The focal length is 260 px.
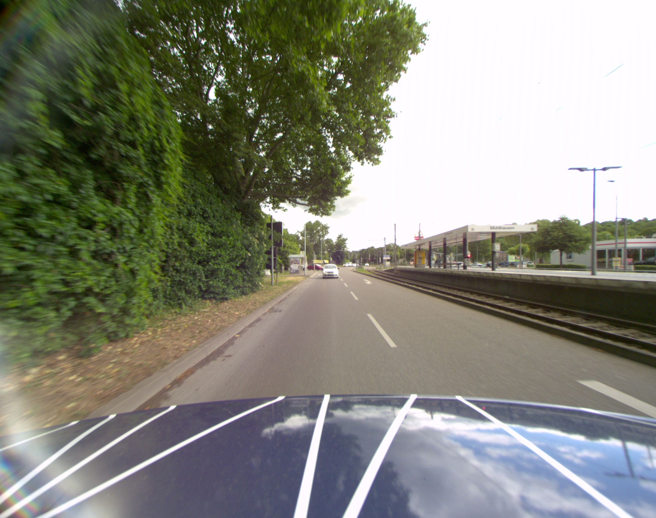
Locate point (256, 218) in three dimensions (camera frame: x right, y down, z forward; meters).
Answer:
(-3.60, -2.05, 13.09)

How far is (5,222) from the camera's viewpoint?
251 centimetres

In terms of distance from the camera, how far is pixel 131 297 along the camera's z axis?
4239mm

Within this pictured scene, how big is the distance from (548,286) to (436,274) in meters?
10.6

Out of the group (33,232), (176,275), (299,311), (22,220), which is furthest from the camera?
(299,311)

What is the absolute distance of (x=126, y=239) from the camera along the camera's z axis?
4028 millimetres

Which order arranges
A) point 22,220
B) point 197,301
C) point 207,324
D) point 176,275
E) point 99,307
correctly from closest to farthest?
1. point 22,220
2. point 99,307
3. point 207,324
4. point 176,275
5. point 197,301

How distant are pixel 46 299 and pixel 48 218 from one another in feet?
3.20

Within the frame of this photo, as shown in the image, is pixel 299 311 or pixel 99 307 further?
pixel 299 311

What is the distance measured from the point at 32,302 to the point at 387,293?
12.2 metres

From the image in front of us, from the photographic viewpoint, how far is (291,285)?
17.6 m

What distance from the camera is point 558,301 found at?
950 centimetres

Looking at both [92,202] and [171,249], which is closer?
[92,202]

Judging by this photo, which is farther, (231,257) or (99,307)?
(231,257)

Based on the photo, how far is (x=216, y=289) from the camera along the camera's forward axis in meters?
8.68

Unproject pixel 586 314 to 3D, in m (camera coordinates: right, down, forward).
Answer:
(8.35, 1.78, 8.23)

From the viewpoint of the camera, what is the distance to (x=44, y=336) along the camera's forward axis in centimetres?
293

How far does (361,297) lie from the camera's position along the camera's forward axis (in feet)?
39.7

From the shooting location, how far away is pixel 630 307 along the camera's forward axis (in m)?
7.18

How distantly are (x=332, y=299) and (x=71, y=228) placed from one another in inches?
376

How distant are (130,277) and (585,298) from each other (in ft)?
41.0

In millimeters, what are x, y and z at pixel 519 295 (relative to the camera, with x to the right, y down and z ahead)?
(8642, 1666, 11539)

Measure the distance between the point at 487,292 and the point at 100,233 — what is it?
1585cm
